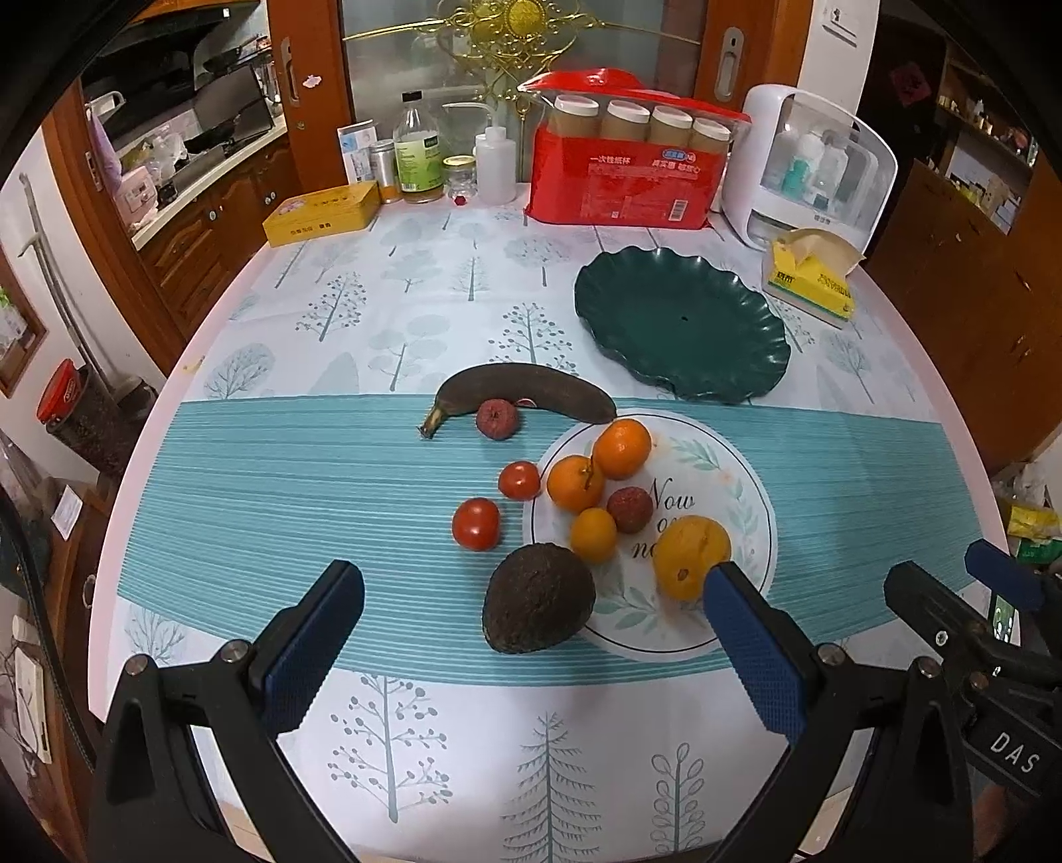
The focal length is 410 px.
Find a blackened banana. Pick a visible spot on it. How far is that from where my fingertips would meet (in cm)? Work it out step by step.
Where the fingertips would meet: at (527, 556), depth ≈ 13.1 cm
Blackened banana: at (529, 385), depth ≈ 31.4 cm
Forward = object depth − fingertip depth = 31.4 − 13.1 = 18.3 cm
Right of the fingertips ≈ 0.1 cm
Down from the fingertips ≈ -8.5 cm
Total distance = √(forward² + right² + down²) = √(18.3² + 0.1² + (-8.5)²) = 20.2 cm
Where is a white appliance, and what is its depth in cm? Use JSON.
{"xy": [772, 193], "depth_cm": 42.5}
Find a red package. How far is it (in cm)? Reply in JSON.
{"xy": [584, 181], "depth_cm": 44.6}
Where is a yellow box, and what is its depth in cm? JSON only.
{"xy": [344, 208], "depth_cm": 48.1}
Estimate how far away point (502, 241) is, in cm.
48.4
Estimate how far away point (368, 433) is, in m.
0.321
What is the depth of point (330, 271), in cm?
45.2
